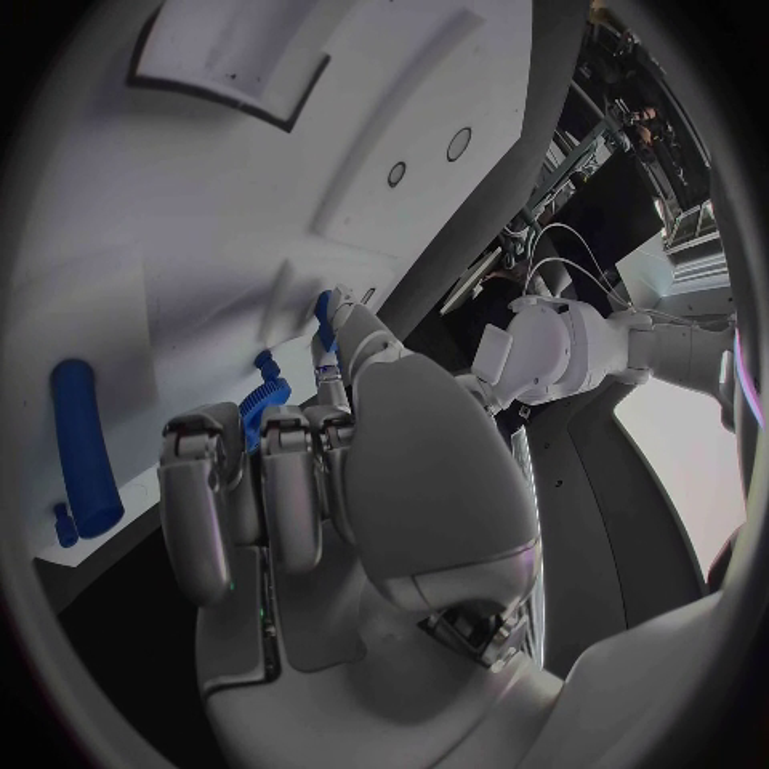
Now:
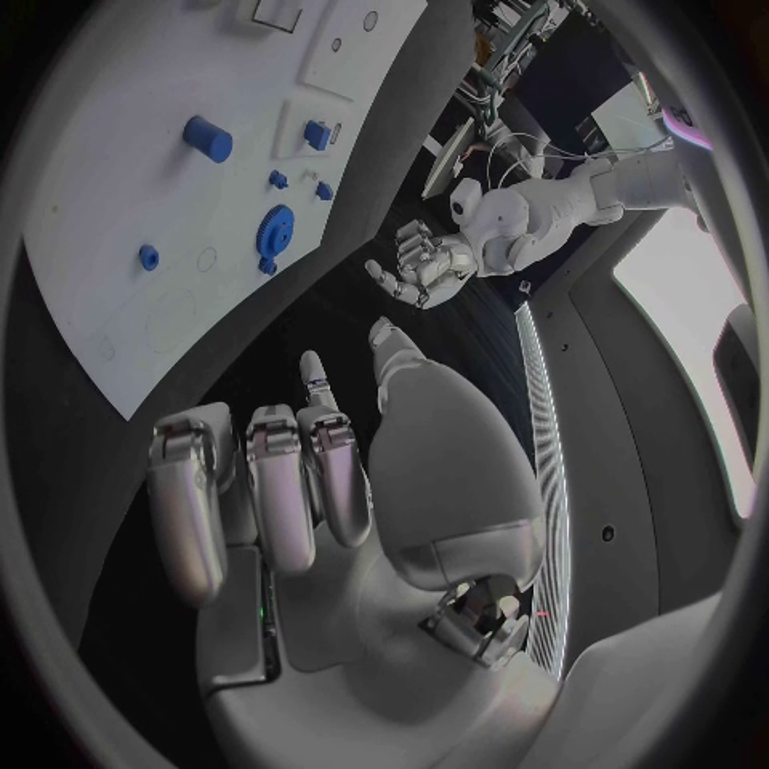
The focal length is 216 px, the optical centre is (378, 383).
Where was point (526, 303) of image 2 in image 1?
[523, 428]
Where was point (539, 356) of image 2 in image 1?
[531, 487]
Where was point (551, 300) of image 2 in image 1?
[550, 430]
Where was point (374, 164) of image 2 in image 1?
[403, 308]
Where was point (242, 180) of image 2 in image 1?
[206, 378]
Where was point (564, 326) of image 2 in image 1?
[560, 459]
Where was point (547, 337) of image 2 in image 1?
[541, 468]
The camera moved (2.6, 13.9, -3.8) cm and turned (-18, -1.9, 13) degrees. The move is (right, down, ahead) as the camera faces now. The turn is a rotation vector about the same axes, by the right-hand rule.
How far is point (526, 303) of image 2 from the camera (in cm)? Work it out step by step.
In image 1: (523, 428)
Lens distortion: too large to triangulate
Estimated depth ≈ 277.1 cm
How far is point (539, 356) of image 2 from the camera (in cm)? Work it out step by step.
In image 1: (531, 487)
Lens distortion: too large to triangulate
Estimated depth ≈ 210.0 cm
